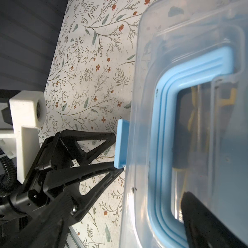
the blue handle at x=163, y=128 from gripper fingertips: 5.5 centimeters
